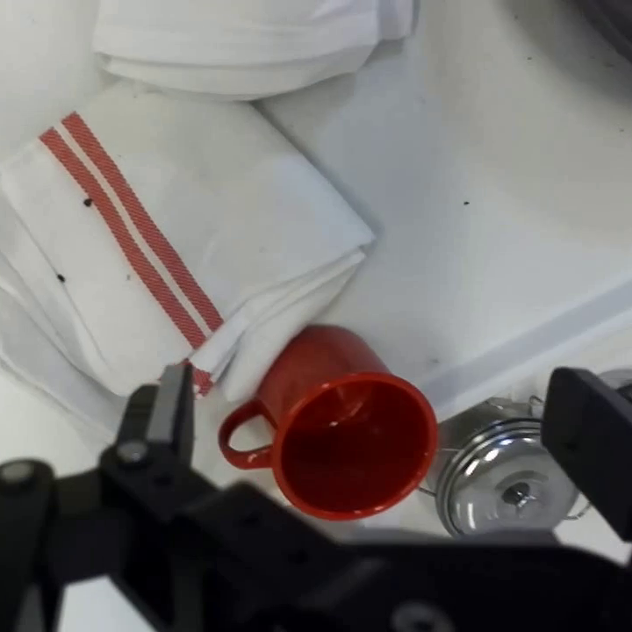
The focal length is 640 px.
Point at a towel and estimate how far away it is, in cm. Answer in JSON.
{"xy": [164, 235], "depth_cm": 35.3}
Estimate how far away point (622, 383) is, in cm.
44.7
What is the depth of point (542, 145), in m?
0.38
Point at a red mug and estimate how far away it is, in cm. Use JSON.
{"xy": [348, 415], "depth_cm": 42.1}
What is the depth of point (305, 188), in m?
0.35
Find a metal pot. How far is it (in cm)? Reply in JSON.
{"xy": [504, 490], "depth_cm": 42.2}
